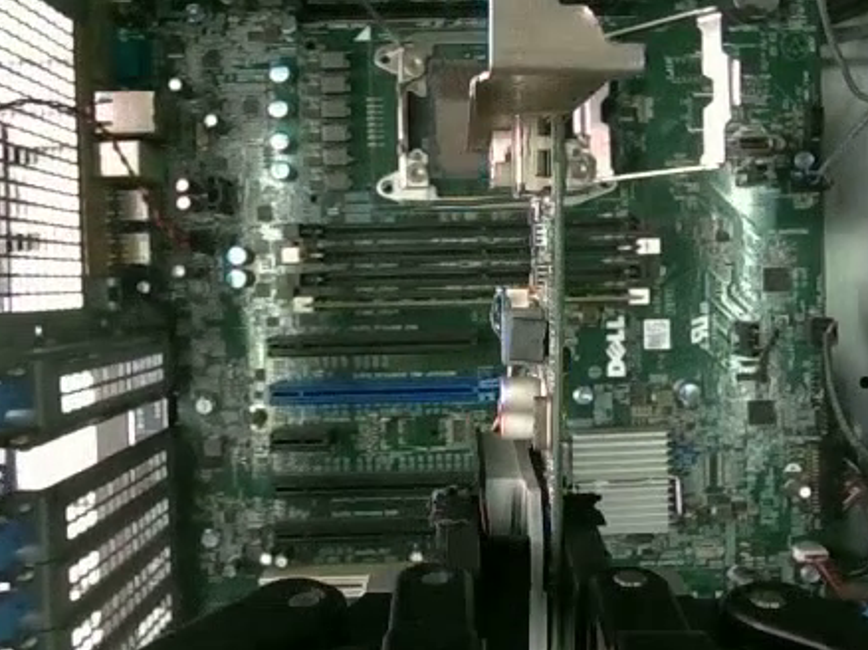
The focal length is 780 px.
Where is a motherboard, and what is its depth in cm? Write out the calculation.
Position in the image: (351, 256)
Opposite edges: (147, 264), (820, 246)
Span in the image = sqrt((820 - 147)**2 + (264 - 246)**2) = 673 px
Actual span ~ 29.2 cm
Distance from the camera = focal length * actual span / span in the image = 780 * 29.2 / 673 = 33.8 cm
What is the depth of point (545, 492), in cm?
14.4
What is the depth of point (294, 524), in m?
0.341
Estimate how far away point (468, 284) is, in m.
0.337
